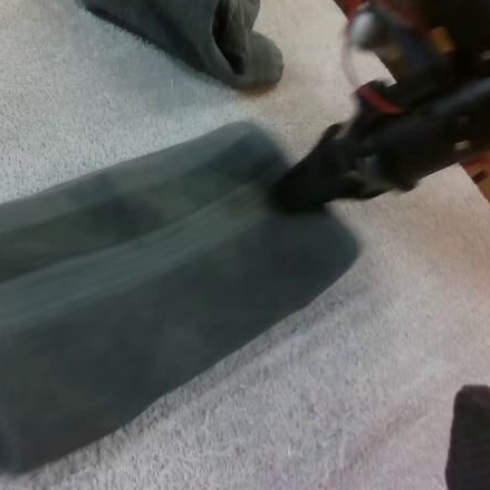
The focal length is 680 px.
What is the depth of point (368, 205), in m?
0.52
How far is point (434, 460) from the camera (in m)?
0.43
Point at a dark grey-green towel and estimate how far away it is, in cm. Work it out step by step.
Position in the image: (66, 305)
Endpoints: (73, 182), (191, 378)
Size in the image = sqrt((191 - 73)^2 + (378 - 182)^2) = 229 px
Physical size: about 13.4 cm
Distance from the camera = focal length * physical size / size in the image = 680 * 13.4 / 229 = 39.8 cm
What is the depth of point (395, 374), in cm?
45.0
